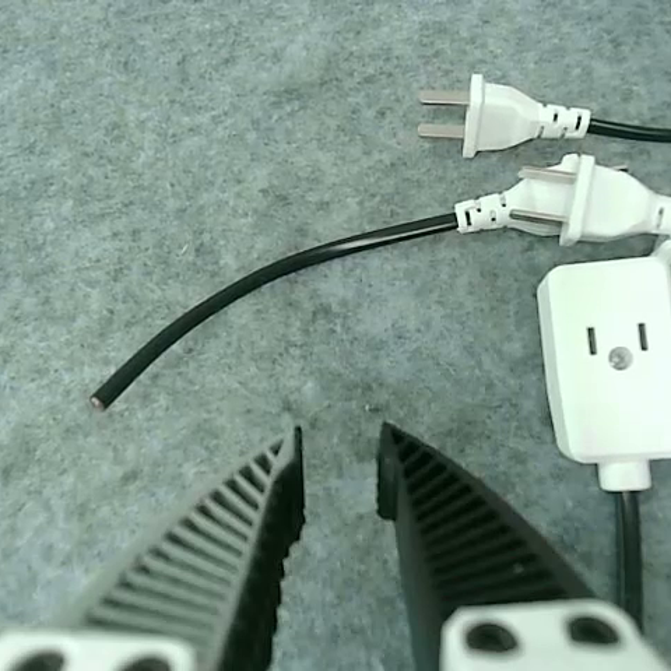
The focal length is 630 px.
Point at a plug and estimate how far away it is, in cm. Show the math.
Position in the image: (505, 118)
Opposite edges: (497, 84), (508, 147)
Span in the image = √((508 − 497)² + (147 − 84)²) = 64 px
Actual span ≈ 2.0 cm
Distance = focal length × actual span / span in the image = 630 × 2.0 / 64 = 19.7 cm
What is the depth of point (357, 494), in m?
0.17
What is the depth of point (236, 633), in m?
0.08
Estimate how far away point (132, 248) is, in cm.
21.4
